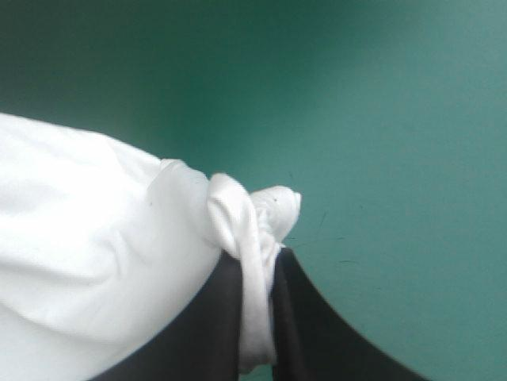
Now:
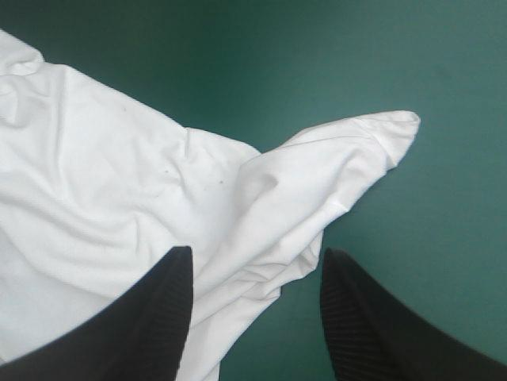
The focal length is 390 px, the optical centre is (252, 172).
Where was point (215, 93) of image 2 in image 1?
[221, 140]
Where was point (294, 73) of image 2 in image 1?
[288, 126]
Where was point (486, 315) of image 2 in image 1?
[469, 331]
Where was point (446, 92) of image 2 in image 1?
[412, 143]
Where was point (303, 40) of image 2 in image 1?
[295, 102]
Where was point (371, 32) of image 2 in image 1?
[349, 98]
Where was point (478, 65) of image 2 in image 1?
[435, 123]
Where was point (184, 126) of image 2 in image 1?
[192, 167]
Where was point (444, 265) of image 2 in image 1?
[426, 285]
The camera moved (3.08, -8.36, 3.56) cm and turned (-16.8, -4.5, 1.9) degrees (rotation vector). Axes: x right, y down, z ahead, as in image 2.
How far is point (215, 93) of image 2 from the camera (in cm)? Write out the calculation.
In image 1: (221, 140)
Lens distortion: small
Without the rotation = (221, 140) rotated by (16.8, 4.5, -1.9) degrees = (248, 19)
Disparity in y = 19 − 93 = -74 px
Pixels from centre = 19 − 172 = -153 px
Depth = (focal length × move down − pixels from centre × move ahead) / disparity = (390 × (-8.36) − (-153) × 3.56) / (-74) = (-3260.4 − (-544.68)) / (-74) = -2715.72 / (-74) = 36.7 cm
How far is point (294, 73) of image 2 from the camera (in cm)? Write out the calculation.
In image 1: (288, 126)
Lens distortion: small
Without the rotation = (288, 126) rotated by (16.8, 4.5, -1.9) degrees = (320, -1)
Disparity in y = -1 − 73 = -74 px
Pixels from centre = -1 − 172 = -173 px
Depth = (focal length × move down − pixels from centre × move ahead) / disparity = (390 × (-8.36) − (-173) × 3.56) / (-74) = (-3260.4 − (-615.88)) / (-74) = -2644.52 / (-74) = 35.7 cm
